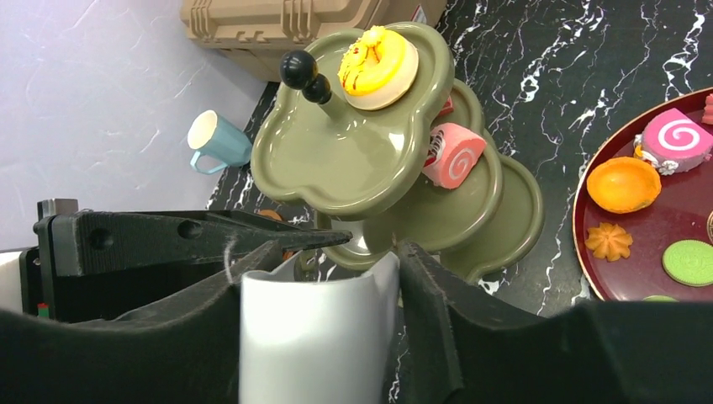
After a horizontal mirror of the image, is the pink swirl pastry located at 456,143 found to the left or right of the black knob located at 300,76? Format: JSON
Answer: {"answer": "left"}
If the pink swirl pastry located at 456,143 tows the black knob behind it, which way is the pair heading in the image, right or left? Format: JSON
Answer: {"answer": "right"}
